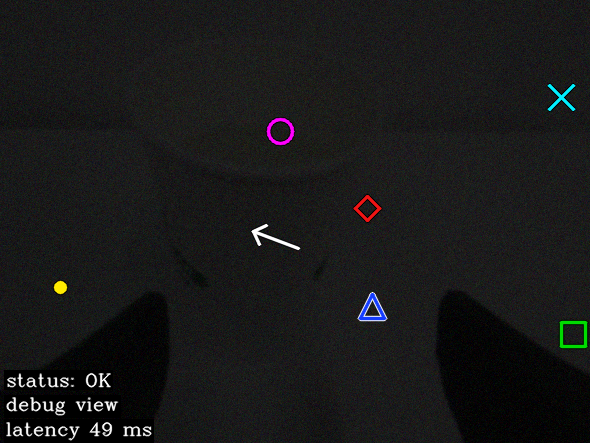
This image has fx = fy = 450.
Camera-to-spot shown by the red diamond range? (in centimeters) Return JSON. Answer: {"answer_cm": 27.6}
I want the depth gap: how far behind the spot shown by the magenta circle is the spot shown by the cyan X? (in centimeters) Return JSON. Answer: {"answer_cm": 19.5}
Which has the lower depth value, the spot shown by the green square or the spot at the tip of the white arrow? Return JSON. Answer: {"answer": "spot at the tip of the white arrow"}
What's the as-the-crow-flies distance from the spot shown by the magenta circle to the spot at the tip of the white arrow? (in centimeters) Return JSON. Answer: {"answer_cm": 7.0}
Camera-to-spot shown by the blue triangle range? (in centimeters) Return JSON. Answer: {"answer_cm": 21.9}
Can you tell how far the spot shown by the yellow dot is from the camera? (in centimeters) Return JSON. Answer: {"answer_cm": 21.3}
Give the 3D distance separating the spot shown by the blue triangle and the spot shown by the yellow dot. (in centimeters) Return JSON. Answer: {"answer_cm": 14.7}
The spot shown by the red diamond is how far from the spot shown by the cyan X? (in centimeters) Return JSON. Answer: {"answer_cm": 22.0}
